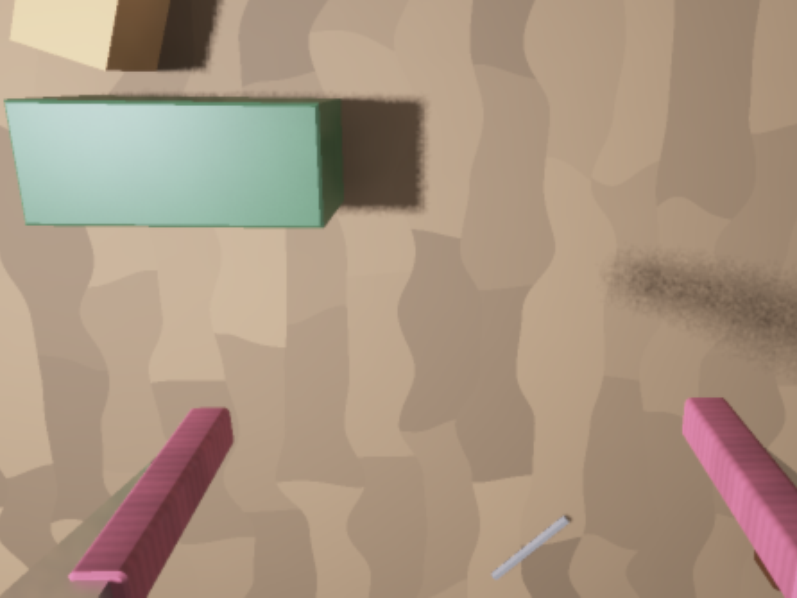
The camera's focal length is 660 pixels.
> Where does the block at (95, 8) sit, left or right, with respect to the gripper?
left
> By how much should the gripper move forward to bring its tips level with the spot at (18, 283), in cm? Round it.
16
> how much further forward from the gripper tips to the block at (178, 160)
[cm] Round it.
11
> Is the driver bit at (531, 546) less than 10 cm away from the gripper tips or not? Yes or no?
No.
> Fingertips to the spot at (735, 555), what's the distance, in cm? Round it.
28
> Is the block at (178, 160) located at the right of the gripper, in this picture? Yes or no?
No.
